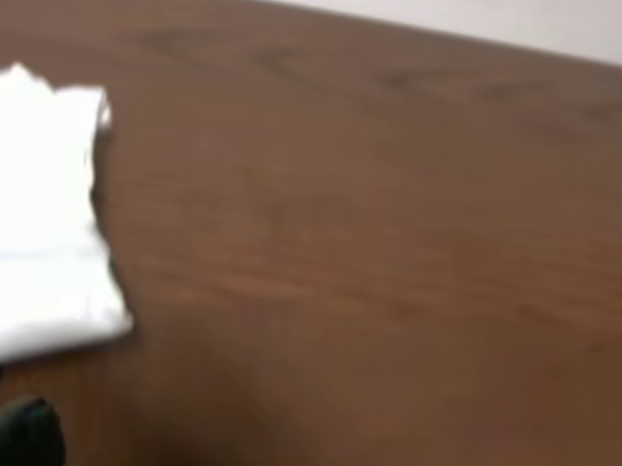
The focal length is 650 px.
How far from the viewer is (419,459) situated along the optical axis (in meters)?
0.31

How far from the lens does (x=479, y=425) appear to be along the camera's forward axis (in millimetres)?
333

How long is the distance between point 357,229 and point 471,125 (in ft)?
0.57

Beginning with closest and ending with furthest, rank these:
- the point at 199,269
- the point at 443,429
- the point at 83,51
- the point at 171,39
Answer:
the point at 443,429, the point at 199,269, the point at 83,51, the point at 171,39

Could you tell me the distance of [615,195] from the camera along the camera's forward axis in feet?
1.64

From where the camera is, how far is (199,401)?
0.31 meters

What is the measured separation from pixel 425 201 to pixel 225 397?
20.2 cm

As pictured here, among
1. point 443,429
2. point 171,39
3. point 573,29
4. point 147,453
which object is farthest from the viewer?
point 573,29

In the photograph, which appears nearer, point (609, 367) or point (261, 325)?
point (261, 325)

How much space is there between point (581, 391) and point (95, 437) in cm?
25.5

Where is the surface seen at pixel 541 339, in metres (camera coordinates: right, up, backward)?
(0.138, -0.063, -0.380)

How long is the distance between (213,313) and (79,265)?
0.09 m

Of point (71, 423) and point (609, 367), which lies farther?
point (609, 367)

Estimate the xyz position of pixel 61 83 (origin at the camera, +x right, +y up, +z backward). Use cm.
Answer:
(-16.9, 10.2, -45.2)

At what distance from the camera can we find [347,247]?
0.40 m

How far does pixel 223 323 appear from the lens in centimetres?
34.5

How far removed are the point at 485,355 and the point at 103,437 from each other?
201 millimetres

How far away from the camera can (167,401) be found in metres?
0.31

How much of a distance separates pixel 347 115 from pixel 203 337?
9.05 inches

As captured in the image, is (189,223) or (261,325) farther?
(189,223)

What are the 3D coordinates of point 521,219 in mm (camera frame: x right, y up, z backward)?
(151, 10, -454)

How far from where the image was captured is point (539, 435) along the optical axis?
33.5cm

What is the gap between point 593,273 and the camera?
431 mm
